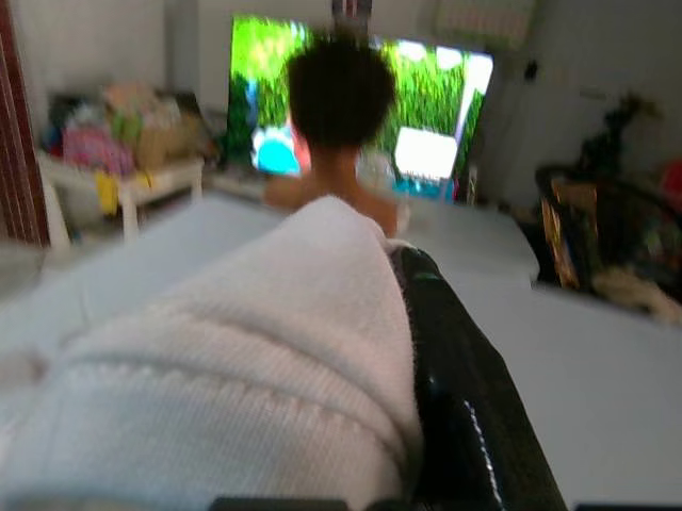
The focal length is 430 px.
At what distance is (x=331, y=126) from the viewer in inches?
31.48

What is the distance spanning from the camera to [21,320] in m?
0.400

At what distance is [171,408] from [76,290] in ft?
1.550

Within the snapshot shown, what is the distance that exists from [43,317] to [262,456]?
0.441 meters

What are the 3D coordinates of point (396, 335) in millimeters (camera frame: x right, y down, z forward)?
(8, 12, 61)

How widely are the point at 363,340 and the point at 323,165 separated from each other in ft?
2.636

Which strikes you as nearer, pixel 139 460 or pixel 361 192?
pixel 139 460

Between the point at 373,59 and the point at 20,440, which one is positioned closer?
the point at 20,440

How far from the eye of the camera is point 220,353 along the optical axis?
0.223 feet

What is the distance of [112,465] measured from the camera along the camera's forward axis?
64 mm

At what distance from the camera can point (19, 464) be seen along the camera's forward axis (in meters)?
0.070

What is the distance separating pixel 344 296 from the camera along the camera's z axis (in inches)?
2.47

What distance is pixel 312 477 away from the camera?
0.062m

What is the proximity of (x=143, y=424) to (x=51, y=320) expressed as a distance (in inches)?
16.59

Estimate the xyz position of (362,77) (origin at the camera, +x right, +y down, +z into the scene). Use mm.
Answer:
(42, -314, 786)

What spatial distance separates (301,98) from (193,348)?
0.793 meters

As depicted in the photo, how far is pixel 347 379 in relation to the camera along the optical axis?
0.203ft

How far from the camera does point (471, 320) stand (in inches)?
2.64

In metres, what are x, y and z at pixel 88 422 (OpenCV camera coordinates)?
(-0.039, 0.027, 0.067)

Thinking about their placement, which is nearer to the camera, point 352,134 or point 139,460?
point 139,460
